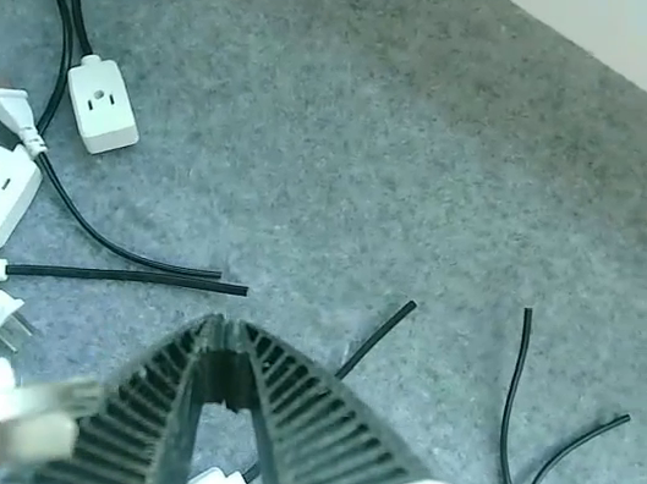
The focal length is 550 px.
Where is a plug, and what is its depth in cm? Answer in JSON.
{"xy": [97, 84], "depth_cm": 32.4}
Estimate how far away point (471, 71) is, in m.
0.36
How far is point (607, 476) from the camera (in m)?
0.29
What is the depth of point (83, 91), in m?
0.32
